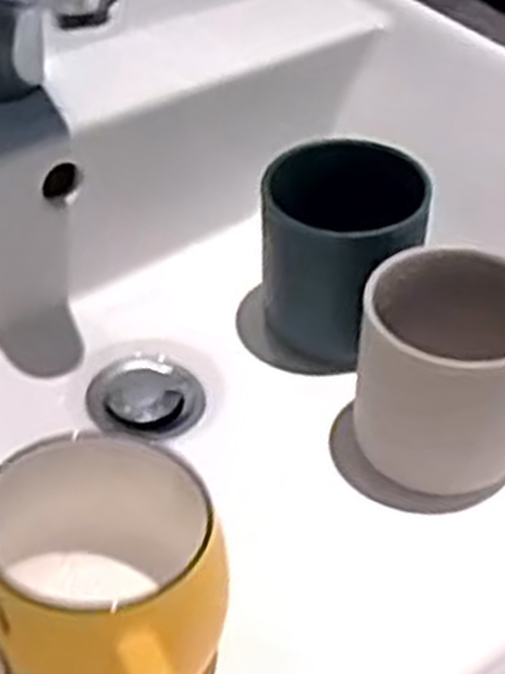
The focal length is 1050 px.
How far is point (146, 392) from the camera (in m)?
0.541
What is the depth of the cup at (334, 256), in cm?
53.2
